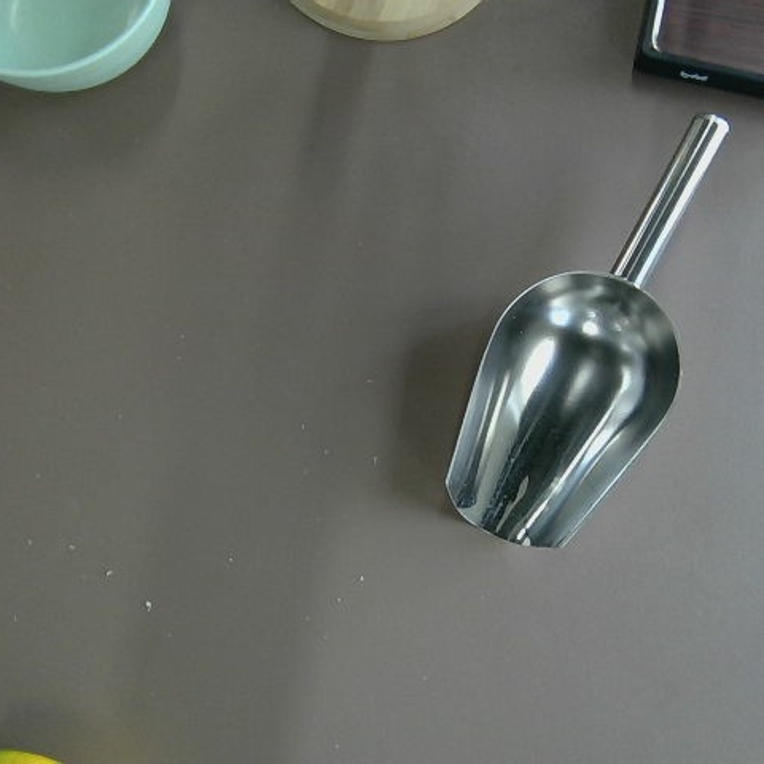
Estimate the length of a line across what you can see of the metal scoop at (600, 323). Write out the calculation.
True span: about 8.2 cm
Edges: (524, 293), (677, 354)
Apparent span = sqrt((677 - 524)^2 + (354 - 293)^2) = 165 px
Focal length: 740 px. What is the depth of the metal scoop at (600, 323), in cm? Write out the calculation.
Depth = focal length * true span / apparent span = 740 * 8.2 / 165 = 36.8 cm
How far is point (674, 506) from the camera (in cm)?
40.2
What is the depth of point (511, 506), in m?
0.385
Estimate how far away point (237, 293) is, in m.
0.408
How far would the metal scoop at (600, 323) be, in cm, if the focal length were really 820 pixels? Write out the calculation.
Depth = focal length * true span / apparent span = 820 * 8.2 / 165 = 40.8 cm
